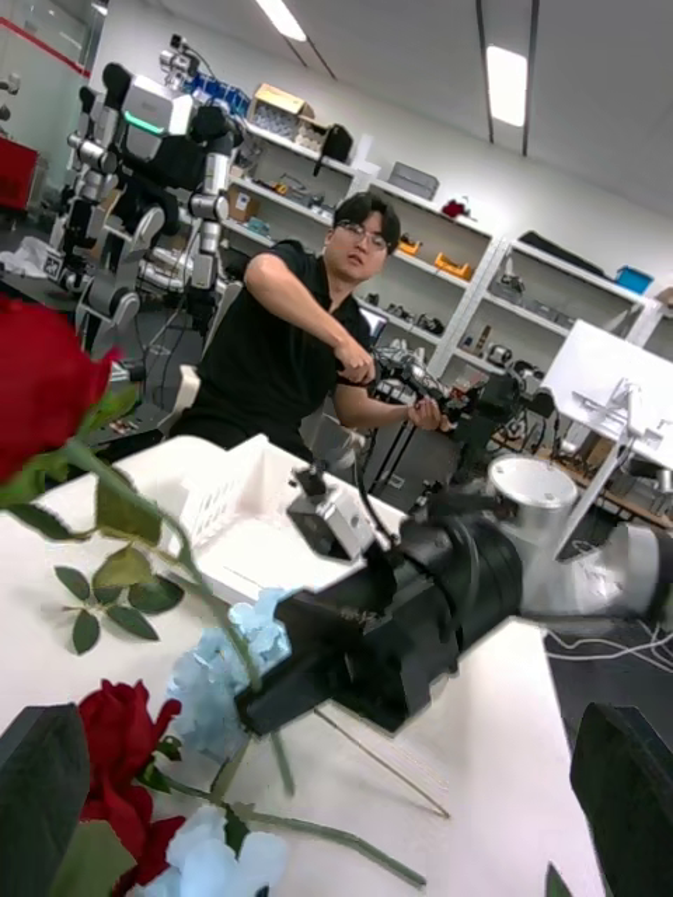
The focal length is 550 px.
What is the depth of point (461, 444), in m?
1.056
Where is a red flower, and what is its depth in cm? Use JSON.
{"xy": [119, 733], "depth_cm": 40.2}
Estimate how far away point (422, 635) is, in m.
0.316
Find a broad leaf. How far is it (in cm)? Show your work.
Position in the image: (132, 621)
Edges: (111, 607), (158, 638)
Size in the image = √((158 − 111)² + (638 − 607)²) = 56 px
True size ≈ 5.8 cm
Depth = focal length × true size ÷ size in the image = 550 × 5.8 ÷ 56 = 57.0 cm
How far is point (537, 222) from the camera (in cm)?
530.2
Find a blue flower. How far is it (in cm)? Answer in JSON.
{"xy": [199, 838], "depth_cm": 34.2}
